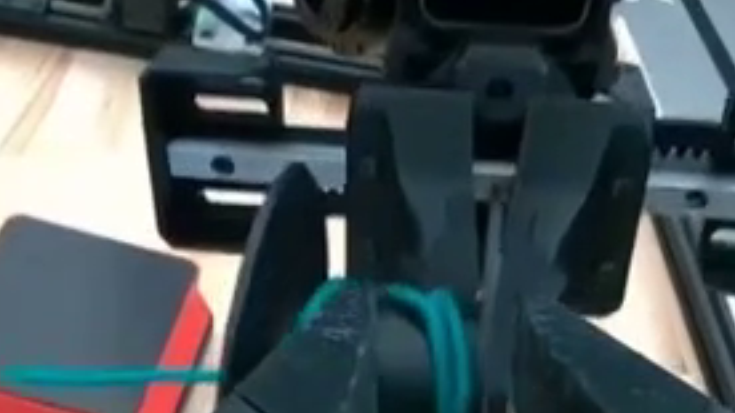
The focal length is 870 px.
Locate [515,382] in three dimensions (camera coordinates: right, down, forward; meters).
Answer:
(0.017, 0.020, 0.100)

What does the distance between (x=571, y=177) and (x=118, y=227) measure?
0.351 m

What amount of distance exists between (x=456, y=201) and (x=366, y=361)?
0.100 m

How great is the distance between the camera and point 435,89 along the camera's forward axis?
0.199 metres

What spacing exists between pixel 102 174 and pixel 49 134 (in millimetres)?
47

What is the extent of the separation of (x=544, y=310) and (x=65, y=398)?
0.962 feet

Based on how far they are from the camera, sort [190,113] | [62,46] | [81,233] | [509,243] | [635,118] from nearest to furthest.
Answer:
[509,243] < [635,118] < [190,113] < [81,233] < [62,46]

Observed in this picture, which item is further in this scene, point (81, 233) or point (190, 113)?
point (81, 233)

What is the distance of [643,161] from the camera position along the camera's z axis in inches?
7.75

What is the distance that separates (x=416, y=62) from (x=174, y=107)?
65 millimetres

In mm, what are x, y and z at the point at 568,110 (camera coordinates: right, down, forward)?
(46, -22, 195)

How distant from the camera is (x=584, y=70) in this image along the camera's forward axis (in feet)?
0.711

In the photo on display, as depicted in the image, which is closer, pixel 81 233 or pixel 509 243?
pixel 509 243

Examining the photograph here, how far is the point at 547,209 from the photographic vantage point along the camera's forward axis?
181 mm

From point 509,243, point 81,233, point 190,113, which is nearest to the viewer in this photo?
point 509,243

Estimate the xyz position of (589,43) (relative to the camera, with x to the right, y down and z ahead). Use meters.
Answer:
(0.056, -0.041, 0.215)

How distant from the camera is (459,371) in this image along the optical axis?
13.3cm

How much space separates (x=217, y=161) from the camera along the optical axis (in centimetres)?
23.0

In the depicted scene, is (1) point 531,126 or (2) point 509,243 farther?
(1) point 531,126

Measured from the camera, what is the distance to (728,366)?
1.633 ft

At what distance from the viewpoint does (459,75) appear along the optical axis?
21.4 centimetres

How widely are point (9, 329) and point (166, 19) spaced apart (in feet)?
0.928

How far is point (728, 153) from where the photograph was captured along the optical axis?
0.215 metres
